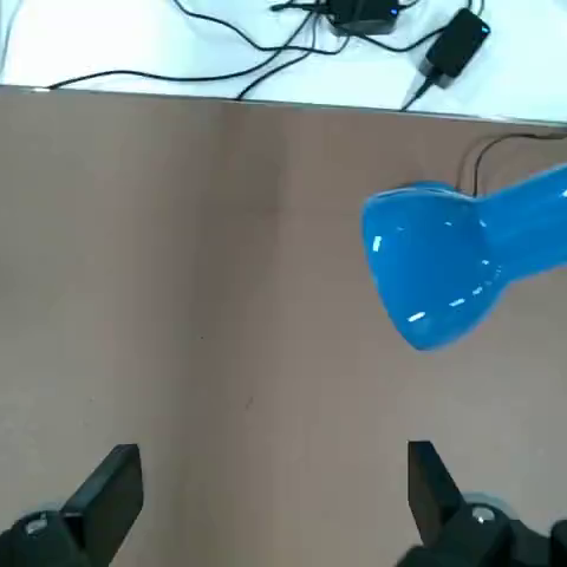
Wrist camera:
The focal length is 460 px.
Along the tool axis, the blue lamp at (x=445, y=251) sits beyond the tool tip by eleven centimetres.
In the tool frame, the up-or-down offset from the tool line to the blue lamp is six centimetres up.
From the hand's current position, the blue lamp is to the right.
